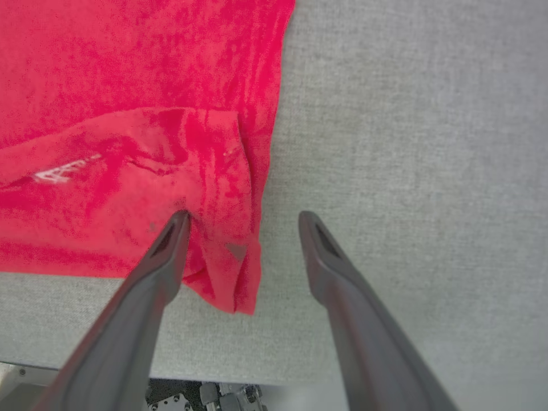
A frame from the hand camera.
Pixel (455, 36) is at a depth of 0.133m.
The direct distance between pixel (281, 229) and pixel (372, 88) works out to 0.075m.
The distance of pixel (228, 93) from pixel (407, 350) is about 0.106m.
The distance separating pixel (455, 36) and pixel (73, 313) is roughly 0.224m.
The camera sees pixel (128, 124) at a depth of 0.102m.
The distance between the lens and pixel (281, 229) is 0.132m.
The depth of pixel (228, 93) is 0.116m.
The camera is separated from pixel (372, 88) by 0.128m.
